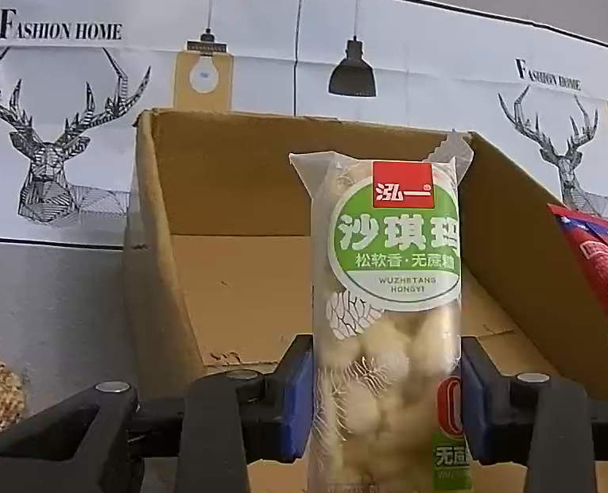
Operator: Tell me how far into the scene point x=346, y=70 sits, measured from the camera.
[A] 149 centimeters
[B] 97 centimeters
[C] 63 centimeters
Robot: C
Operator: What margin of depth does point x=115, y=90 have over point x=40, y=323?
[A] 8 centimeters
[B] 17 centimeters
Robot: B
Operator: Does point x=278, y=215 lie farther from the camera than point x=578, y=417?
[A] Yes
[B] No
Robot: A
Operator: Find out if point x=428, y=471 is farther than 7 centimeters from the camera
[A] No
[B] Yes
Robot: B
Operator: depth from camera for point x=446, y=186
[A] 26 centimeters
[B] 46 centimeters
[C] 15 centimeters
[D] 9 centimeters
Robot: C
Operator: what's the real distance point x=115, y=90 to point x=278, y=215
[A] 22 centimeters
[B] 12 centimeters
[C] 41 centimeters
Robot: A
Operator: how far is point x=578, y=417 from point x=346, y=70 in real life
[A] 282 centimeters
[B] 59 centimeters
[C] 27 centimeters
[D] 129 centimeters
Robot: B
